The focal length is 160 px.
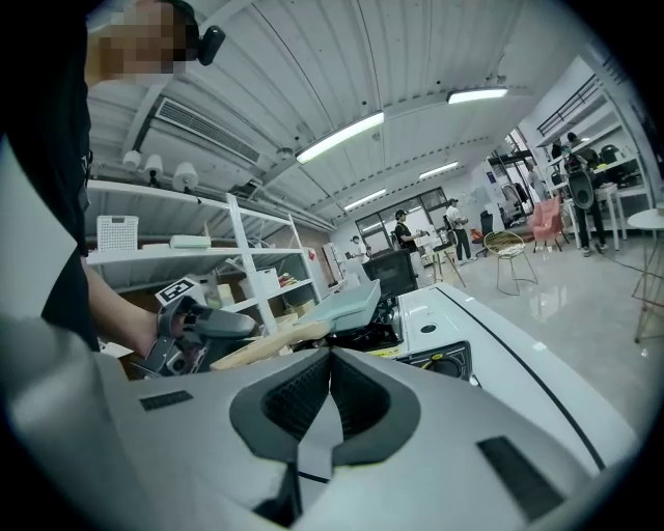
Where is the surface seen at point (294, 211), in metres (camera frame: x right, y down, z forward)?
(-0.823, -1.169, 3.139)

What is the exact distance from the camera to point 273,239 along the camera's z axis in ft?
7.216

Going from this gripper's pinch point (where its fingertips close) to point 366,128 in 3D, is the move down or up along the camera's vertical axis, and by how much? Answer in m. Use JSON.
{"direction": "up", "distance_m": 1.800}

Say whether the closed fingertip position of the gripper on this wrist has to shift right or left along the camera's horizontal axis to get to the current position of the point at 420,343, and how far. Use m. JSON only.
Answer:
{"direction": "right", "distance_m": 0.119}

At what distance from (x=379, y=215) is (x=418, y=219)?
4.064 feet

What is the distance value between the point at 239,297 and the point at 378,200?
4384mm

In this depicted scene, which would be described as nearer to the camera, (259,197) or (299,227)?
(259,197)

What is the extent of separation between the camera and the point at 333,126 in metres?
1.742

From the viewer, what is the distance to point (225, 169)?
4.642 ft

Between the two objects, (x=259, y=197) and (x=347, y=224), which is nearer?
(x=259, y=197)

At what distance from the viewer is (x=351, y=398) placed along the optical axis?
0.262ft

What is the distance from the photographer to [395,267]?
155.4 cm

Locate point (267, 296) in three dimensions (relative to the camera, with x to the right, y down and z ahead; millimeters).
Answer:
(-548, 245, 1231)

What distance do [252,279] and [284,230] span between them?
1.193 m

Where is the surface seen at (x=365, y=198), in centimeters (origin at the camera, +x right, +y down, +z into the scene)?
(88.9, -187.0, 405.9)

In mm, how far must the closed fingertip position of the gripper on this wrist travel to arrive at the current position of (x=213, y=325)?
142

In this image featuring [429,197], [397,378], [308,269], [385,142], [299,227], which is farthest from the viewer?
[429,197]

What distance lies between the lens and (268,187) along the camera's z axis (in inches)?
93.11

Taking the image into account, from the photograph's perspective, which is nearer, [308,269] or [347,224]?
[308,269]

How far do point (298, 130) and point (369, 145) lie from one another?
138.7 cm

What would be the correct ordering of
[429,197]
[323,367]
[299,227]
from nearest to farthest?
[323,367] → [299,227] → [429,197]

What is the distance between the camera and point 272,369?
2.83 inches

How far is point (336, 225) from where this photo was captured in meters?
4.609

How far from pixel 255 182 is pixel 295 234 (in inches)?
38.32

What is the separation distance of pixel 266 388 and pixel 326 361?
0.049 meters

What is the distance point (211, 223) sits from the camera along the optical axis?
1.213 m

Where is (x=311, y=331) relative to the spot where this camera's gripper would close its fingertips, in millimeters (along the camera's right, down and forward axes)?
(-23, 39, 105)
